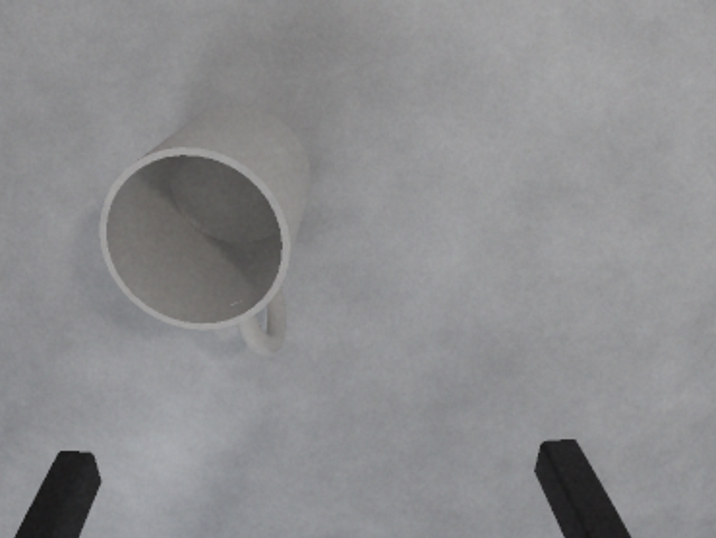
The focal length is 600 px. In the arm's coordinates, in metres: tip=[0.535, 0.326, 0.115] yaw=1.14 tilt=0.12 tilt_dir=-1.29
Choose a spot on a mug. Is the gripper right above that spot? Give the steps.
Mug: at (211, 223)
Going straight down, the gripper lands at: (347, 187)
Error right in the image ~ -0.074 m
Error up in the image ~ -0.019 m
Image right, in the arm's axes = (cos(yaw), sin(yaw)) = (cos(1.14), sin(1.14)) = (0.418, 0.909)
Image up, in the arm's axes = (-sin(yaw), cos(yaw)) = (-0.909, 0.418)
Move = error right * image right + error up * image up = -0.074 * (0.418, 0.909) + (-0.019) * (-0.909, 0.418) = (-0.014, -0.075) m
New position = tip + move = (0.535, 0.326) + (-0.014, -0.075) = (0.521, 0.251) m
Length of the move = sqrt((-0.014)**2 + (-0.075)**2) = 0.076 m
Lined up (within 0.02 m)? 0.076 >= 0.02, so no
